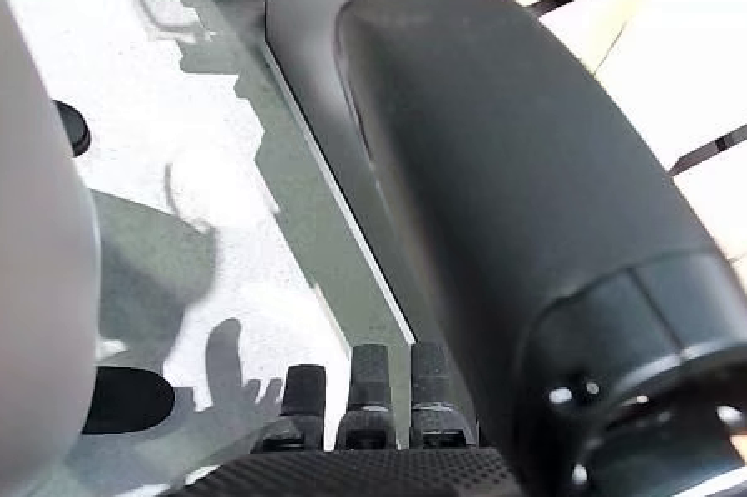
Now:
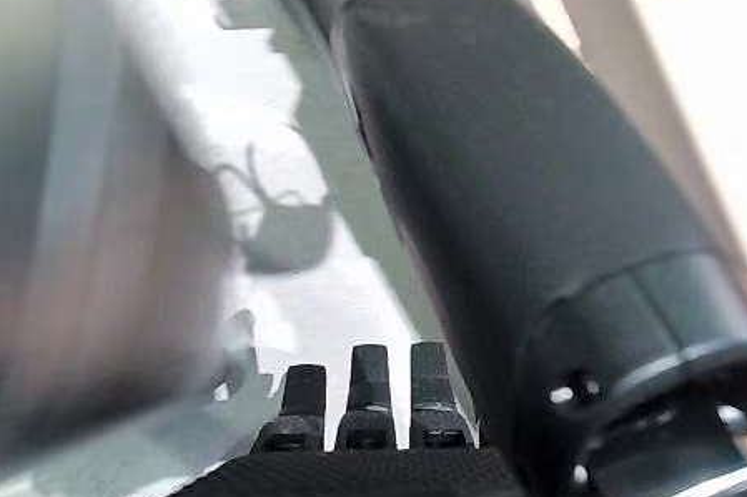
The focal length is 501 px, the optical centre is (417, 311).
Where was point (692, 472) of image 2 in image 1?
on the gripper
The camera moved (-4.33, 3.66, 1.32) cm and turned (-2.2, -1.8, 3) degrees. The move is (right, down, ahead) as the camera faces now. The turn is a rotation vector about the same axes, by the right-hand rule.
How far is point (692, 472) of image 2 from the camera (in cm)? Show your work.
Same point in image 1: it moves with the camera, so can't triangulate
Estimated depth ≈ 5.3 cm
